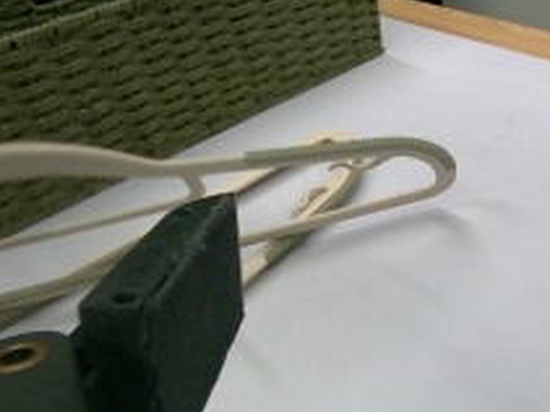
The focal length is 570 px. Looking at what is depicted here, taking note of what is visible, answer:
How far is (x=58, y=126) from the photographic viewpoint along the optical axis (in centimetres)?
40.8

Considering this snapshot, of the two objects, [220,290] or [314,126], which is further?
[314,126]

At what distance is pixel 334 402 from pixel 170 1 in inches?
11.64

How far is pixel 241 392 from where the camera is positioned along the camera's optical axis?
0.881 feet

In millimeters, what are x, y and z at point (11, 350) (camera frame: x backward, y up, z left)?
(-75, -17, 31)

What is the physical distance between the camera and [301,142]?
0.43 metres

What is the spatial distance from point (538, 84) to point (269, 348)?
0.30 m

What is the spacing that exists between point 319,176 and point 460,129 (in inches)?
4.30

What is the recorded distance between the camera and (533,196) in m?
0.32

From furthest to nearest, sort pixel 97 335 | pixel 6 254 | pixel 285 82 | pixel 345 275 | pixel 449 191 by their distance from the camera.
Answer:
pixel 285 82 > pixel 6 254 > pixel 449 191 > pixel 345 275 > pixel 97 335

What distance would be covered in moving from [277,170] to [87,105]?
0.442 ft

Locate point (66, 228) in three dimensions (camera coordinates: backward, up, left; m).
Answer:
(-0.396, -0.014, 0.131)

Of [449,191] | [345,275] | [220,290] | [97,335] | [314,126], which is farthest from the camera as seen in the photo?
[314,126]

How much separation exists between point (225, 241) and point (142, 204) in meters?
0.33

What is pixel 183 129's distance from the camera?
45.4 cm

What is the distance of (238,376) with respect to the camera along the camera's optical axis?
10.86 inches

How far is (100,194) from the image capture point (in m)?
0.44

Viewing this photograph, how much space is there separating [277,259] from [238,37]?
7.81 inches

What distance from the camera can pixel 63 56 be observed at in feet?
1.28

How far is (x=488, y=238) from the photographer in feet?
1.00

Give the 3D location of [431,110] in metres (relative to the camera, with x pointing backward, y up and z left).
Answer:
(-0.427, 0.074, -0.122)

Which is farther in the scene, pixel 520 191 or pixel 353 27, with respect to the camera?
pixel 353 27

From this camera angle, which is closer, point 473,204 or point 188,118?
point 473,204
